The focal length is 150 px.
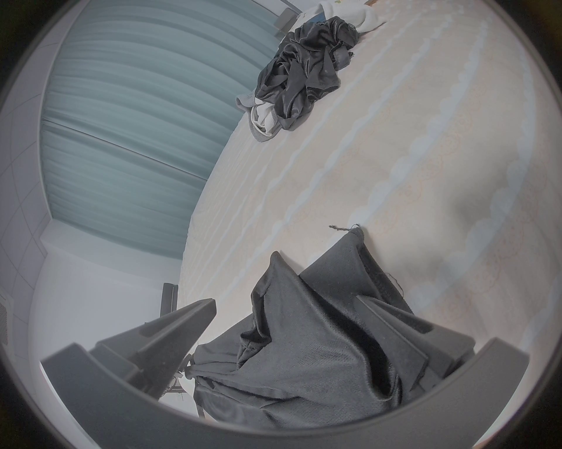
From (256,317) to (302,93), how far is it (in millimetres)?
363

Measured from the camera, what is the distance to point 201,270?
490 millimetres

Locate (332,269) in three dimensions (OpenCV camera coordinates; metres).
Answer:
(0.041, 0.036, 0.115)

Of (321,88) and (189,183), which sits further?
(189,183)

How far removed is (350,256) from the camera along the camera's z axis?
106mm

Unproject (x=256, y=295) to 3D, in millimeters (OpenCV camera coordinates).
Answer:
(-32, 94, 187)

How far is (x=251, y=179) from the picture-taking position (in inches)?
13.47

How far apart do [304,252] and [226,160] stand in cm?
74.5

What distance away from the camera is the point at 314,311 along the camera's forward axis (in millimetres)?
114

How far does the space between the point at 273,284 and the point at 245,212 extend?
0.596ft

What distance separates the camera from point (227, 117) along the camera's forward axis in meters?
1.126

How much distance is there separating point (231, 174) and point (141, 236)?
2128 mm

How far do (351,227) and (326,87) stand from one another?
0.243 m

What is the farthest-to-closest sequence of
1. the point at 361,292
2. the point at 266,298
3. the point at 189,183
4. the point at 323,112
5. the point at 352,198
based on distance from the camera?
the point at 189,183 → the point at 323,112 → the point at 266,298 → the point at 352,198 → the point at 361,292

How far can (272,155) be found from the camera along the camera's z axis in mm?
292

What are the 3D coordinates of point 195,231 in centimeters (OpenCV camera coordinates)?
(-51.8, 4.1, 84.8)

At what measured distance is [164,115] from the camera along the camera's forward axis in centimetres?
91.6

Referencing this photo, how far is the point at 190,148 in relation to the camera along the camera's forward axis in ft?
3.963

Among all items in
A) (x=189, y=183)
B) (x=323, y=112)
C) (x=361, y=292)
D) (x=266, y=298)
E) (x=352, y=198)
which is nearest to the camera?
(x=361, y=292)

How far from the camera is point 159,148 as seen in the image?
3.578 ft

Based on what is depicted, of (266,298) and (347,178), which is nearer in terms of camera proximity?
(347,178)

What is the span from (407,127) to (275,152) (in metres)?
0.236

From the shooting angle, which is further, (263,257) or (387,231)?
(263,257)
